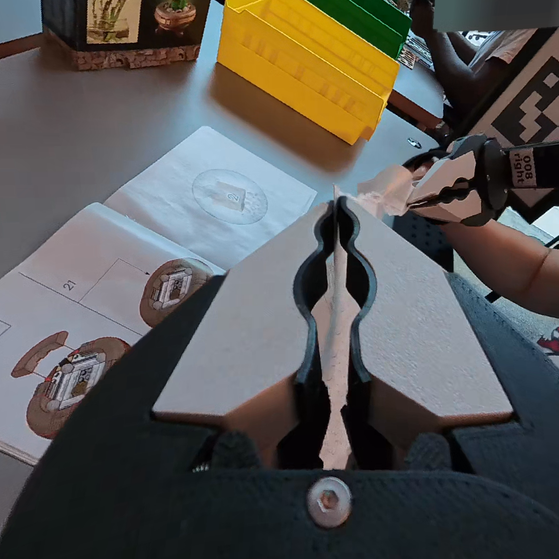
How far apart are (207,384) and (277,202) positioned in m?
0.422

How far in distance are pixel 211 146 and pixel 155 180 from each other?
3.98 inches

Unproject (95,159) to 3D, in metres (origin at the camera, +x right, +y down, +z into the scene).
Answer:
(-0.183, -0.127, 0.417)

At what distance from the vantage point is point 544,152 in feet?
1.039

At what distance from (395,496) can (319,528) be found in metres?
0.011

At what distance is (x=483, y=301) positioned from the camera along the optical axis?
0.081 metres

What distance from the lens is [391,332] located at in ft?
0.257

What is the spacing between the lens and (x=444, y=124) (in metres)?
1.017

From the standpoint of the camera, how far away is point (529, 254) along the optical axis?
1.588 ft

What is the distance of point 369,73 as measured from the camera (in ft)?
2.287

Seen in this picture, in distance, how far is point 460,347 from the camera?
73 mm

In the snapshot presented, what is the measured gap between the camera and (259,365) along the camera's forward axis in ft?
0.252

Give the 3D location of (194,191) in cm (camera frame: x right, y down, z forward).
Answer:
(-9.0, -10.2, 44.1)

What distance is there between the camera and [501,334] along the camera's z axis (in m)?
0.074

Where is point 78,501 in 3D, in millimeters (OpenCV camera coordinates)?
(-27, 30, 63)
